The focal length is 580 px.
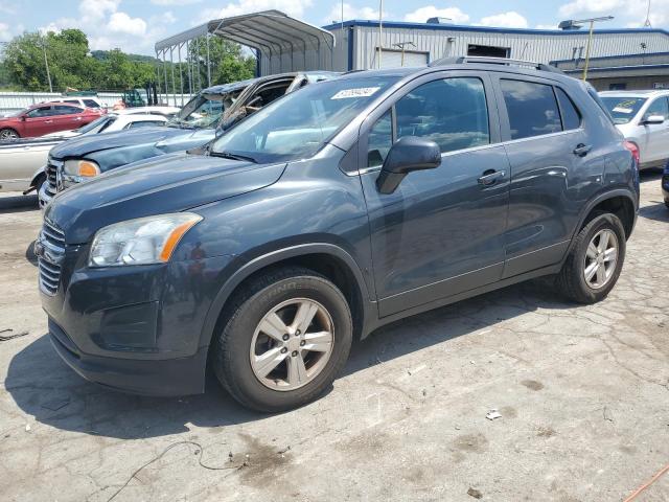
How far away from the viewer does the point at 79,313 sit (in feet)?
9.05

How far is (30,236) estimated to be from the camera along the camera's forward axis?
24.8 ft

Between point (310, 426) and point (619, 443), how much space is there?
1556mm

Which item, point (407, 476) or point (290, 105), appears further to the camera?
point (290, 105)

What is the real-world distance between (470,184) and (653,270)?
320 cm

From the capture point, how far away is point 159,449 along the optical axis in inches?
112

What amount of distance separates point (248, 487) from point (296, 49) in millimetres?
25319

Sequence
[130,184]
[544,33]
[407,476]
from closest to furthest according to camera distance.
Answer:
[407,476], [130,184], [544,33]

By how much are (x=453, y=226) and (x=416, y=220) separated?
320mm

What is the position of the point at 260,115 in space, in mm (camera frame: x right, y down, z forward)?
(-536, -984, 4184)

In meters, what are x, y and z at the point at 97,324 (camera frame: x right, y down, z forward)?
(-1.13, 0.35, 2.74)

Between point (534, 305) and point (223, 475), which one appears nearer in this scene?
point (223, 475)

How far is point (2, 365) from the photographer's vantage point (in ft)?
12.4

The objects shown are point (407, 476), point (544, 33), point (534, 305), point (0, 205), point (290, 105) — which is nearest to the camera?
point (407, 476)

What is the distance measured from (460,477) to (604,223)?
2.84 metres

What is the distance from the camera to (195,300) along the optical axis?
2725 mm

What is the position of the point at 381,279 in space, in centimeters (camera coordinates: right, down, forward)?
(27, 17, 334)

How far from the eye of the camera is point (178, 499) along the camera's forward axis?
2.49 meters

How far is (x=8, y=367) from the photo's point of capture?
3746mm

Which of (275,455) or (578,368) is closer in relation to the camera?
(275,455)

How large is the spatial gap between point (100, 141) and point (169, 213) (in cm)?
473

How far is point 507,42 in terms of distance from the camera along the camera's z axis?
29.0 meters

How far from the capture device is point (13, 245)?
7.12 metres
